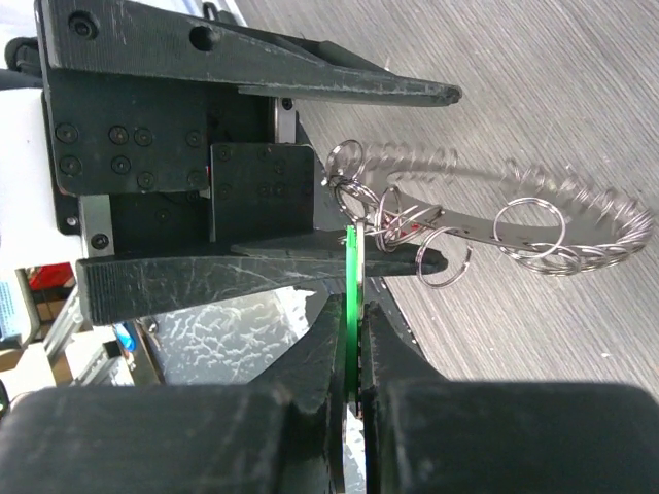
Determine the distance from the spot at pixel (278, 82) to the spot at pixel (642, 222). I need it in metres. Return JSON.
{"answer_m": 0.238}

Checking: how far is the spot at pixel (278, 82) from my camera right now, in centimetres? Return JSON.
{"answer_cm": 14.0}

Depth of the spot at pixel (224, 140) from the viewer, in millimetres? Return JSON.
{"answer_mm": 179}

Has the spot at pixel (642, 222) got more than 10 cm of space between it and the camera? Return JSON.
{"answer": true}

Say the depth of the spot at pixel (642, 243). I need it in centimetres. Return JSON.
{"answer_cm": 25.3}

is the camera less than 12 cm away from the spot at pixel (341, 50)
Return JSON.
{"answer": false}

